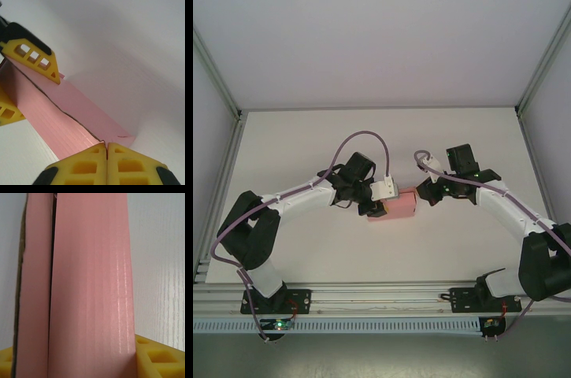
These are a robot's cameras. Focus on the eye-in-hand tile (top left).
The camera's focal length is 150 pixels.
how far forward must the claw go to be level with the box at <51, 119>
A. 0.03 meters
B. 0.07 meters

A.

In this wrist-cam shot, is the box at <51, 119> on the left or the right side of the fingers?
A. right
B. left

B.

